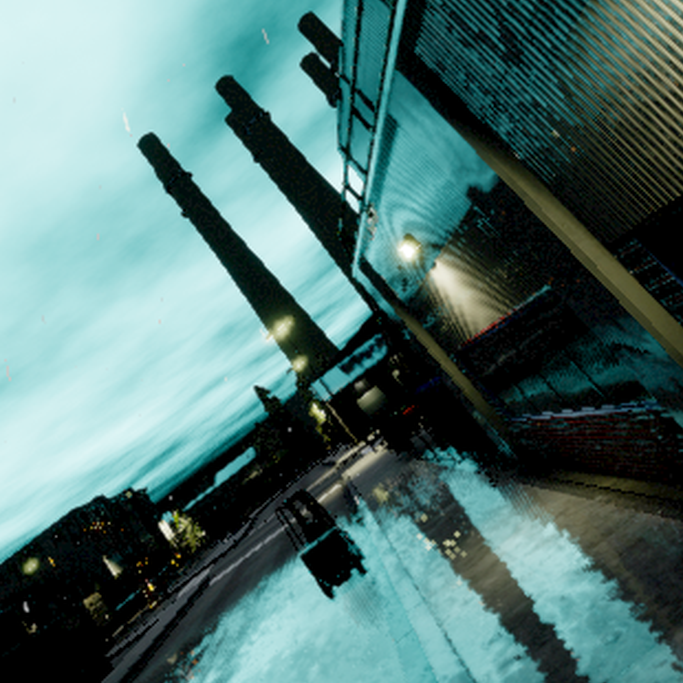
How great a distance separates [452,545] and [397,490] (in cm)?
1090

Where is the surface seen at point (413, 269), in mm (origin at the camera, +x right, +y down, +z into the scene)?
(1080, -1241, 12046)

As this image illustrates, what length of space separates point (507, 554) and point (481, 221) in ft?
15.4

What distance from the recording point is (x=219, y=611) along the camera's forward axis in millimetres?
29115

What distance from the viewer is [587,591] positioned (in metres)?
7.66

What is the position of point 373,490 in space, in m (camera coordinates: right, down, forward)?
(0.92, 5.50, 28.16)

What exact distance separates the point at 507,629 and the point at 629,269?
401 cm

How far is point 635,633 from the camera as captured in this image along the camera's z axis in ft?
20.9

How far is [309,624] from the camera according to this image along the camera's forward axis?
52.3 feet

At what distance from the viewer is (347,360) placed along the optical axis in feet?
264

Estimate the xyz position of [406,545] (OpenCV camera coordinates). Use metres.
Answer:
(1.13, 4.01, 15.15)

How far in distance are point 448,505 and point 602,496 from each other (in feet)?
19.0

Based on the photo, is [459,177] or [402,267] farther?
[402,267]

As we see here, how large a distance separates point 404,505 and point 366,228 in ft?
33.4

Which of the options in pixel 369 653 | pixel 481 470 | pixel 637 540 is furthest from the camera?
pixel 481 470

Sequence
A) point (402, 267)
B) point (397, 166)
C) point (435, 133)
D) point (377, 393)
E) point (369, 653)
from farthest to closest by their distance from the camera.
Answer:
point (377, 393) → point (402, 267) → point (369, 653) → point (397, 166) → point (435, 133)

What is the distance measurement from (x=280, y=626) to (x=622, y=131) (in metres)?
15.6

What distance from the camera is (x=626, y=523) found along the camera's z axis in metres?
8.59

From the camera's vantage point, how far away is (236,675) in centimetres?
1618

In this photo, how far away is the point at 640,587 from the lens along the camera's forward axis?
7.04 metres

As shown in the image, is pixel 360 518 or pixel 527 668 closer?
pixel 527 668

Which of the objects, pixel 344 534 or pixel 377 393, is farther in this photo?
pixel 377 393

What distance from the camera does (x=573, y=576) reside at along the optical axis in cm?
821
